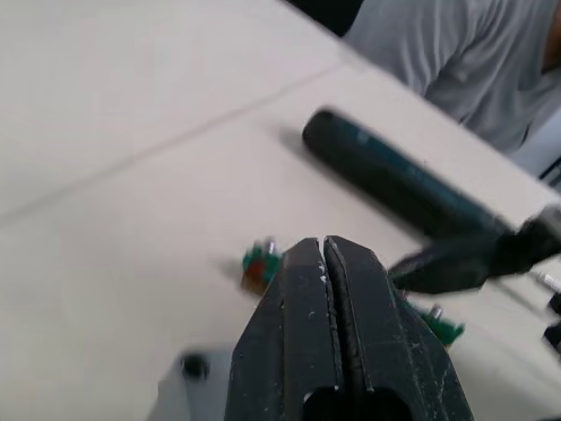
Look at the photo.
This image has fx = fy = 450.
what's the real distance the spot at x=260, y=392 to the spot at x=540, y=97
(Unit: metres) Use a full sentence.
In the real scene, the spot at x=260, y=392 and the spot at x=540, y=97 are separated by 0.93 metres, point to point.
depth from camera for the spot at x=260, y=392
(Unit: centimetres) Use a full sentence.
The spot at x=260, y=392 is at a depth of 6 centimetres.
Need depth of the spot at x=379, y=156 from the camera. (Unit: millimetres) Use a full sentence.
The spot at x=379, y=156 is at a depth of 313 millimetres.
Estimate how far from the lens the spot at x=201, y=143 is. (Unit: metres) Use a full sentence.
Seen from the camera, the spot at x=201, y=143 lies at a depth of 0.28 metres.
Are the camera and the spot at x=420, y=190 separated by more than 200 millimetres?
Yes.
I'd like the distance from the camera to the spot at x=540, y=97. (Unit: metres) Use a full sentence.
Relative to the camera, the spot at x=540, y=97 sits at a depth of 0.82 metres.
